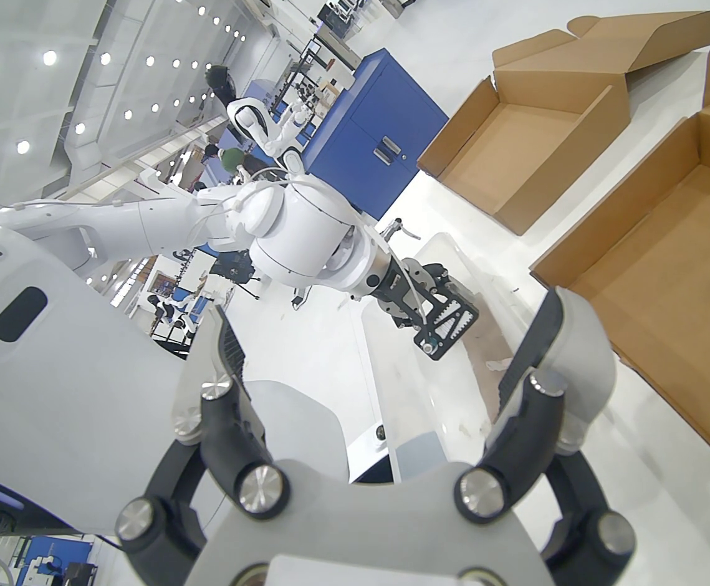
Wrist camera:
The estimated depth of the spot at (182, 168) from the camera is 603 cm.
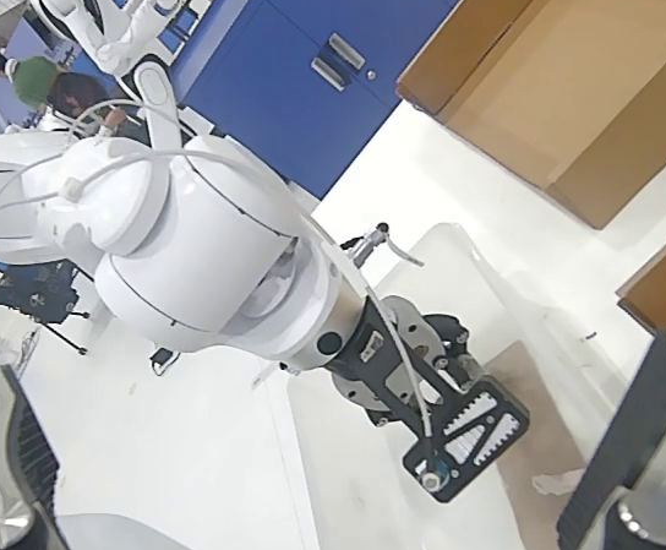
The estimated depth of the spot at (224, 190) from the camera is 28 cm.
